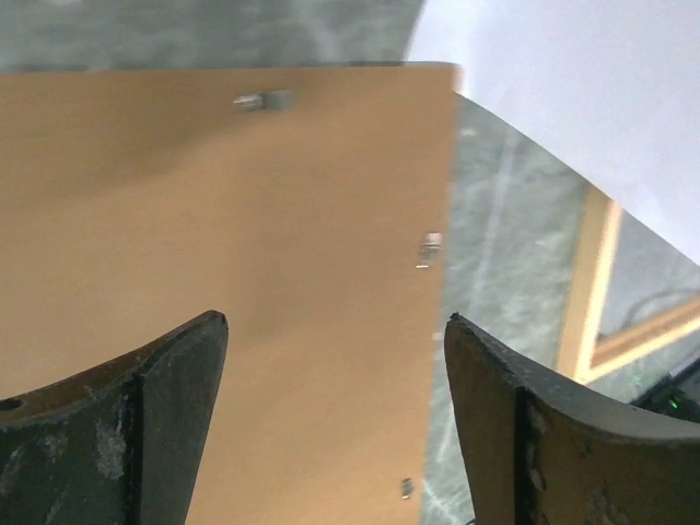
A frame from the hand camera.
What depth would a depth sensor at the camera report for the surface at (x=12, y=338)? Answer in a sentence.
The depth is 7.7 inches.
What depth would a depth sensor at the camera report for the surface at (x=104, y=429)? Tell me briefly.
Roughly 3.0 inches from the viewpoint.
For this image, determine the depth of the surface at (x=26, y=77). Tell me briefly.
6.6 inches from the camera.
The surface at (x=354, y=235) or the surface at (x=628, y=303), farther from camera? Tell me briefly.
the surface at (x=628, y=303)
